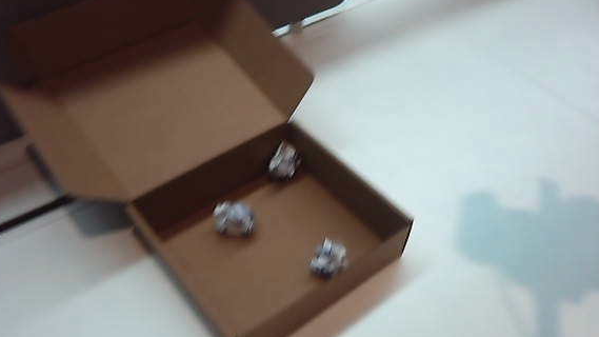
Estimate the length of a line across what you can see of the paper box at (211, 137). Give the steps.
Physical span: about 24.4 cm
Endpoints: (124, 200), (306, 69)
Span in pixels = sqrt((306 - 124)^2 + (200 - 69)^2) = 224 px
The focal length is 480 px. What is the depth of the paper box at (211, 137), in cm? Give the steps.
Distance = focal length * physical span / span in pixels = 480 * 24.4 / 224 = 52.3 cm
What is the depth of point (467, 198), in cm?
54.6
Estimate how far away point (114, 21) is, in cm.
53.8
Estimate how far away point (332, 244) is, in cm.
47.7
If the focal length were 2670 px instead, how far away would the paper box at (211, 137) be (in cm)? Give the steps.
Distance = focal length * physical span / span in pixels = 2670 * 24.4 / 224 = 290.8 cm
